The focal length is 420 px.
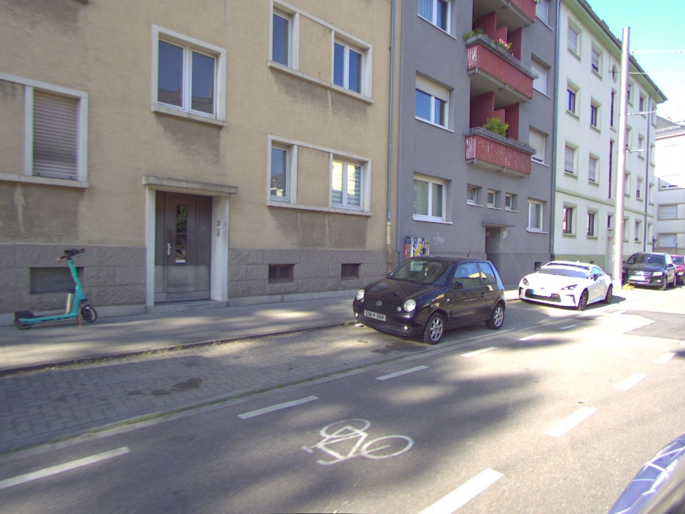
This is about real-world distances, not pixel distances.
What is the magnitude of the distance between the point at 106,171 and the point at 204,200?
2.15 m

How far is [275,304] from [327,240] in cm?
252

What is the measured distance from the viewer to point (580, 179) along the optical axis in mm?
24161

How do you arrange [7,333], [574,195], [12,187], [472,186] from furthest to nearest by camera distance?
1. [574,195]
2. [472,186]
3. [12,187]
4. [7,333]

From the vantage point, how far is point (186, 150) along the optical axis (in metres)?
8.50

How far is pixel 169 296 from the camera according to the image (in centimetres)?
872

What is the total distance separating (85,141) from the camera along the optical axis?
7.20 meters

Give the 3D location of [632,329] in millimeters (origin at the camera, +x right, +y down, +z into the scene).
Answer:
(5949, 1432, 9116)

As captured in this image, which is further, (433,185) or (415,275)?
(433,185)

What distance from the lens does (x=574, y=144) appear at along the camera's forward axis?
23.9 m

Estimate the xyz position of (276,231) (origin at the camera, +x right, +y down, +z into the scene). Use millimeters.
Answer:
(-1592, -590, 10148)

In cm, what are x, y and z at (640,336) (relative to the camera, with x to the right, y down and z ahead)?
(562, 144, 841)

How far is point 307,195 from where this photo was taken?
10776 mm

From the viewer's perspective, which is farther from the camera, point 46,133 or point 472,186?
point 472,186

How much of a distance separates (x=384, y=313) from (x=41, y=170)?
6286 millimetres

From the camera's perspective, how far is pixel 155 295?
334 inches

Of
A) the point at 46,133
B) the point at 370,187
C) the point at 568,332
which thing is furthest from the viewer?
the point at 370,187

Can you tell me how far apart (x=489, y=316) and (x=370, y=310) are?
9.25ft

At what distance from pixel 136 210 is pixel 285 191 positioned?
147 inches

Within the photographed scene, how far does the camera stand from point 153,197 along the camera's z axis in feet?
26.4

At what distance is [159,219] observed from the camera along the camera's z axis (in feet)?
28.0

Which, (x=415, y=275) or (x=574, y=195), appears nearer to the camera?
(x=415, y=275)

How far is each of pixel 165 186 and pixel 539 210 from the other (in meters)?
18.5
